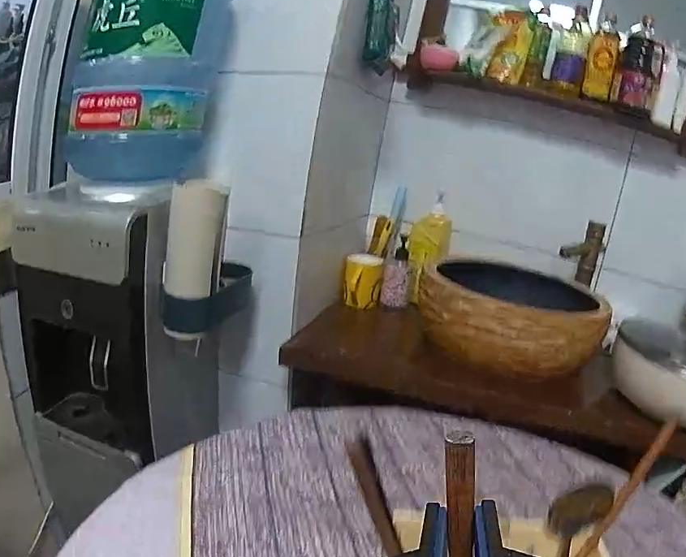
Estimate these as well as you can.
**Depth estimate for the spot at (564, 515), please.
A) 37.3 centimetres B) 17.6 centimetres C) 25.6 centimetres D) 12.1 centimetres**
C) 25.6 centimetres

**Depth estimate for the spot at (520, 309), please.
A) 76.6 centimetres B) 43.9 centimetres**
A) 76.6 centimetres

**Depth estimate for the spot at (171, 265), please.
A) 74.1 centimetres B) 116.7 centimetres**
A) 74.1 centimetres

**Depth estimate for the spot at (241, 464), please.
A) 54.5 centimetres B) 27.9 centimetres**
A) 54.5 centimetres

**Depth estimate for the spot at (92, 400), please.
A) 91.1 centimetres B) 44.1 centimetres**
A) 91.1 centimetres

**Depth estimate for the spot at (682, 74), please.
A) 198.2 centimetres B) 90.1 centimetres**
B) 90.1 centimetres

